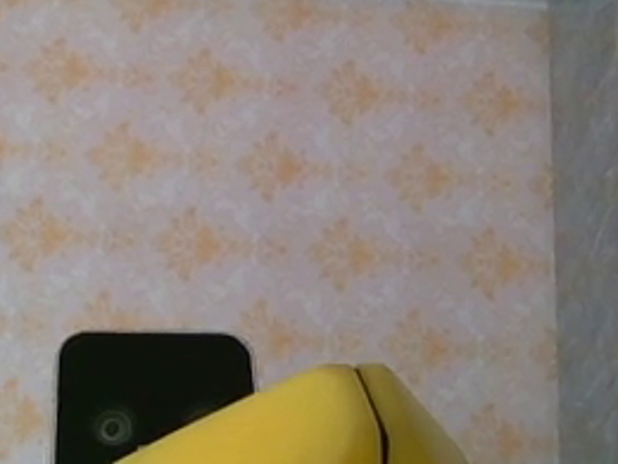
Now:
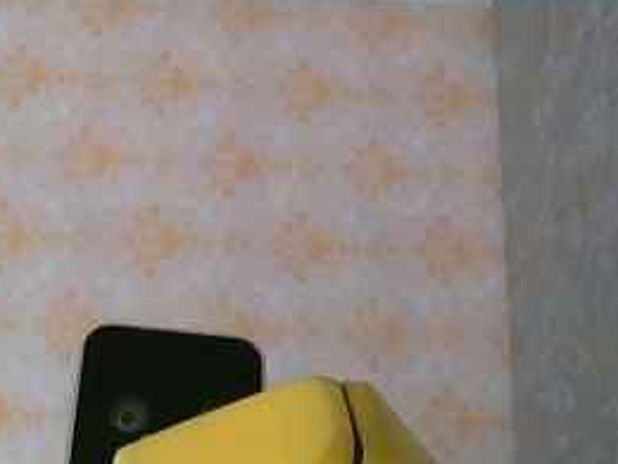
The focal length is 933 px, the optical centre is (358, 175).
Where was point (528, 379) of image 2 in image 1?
[579, 404]
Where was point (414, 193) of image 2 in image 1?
[460, 202]
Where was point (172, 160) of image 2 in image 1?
[210, 161]
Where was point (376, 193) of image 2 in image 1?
[420, 201]
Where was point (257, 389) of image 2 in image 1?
moved
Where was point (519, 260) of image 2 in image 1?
[571, 278]
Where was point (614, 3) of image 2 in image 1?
out of view
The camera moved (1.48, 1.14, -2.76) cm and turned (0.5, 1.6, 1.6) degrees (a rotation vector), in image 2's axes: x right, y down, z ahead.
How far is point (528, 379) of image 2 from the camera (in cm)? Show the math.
In image 1: (579, 404)
Lens distortion: small
With the camera's turn undone = (579, 404) rotated by (-0.5, -1.6, -1.6) degrees = (558, 405)
Shift in x = 558 − 528 = 30 px
Pixels from centre = 558 − 358 = 200 px
Depth = (focal length × move right − pixels from centre × move ahead) / shift = (933 × 1.48 − 200 × (-2.76)) / 30 = (1380.84 − (-552)) / 30 = 1932.84 / 30 = 64.4 cm
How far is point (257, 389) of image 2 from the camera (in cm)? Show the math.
In image 1: it moved, so can't triangulate
Depth ≈ 21.3 cm
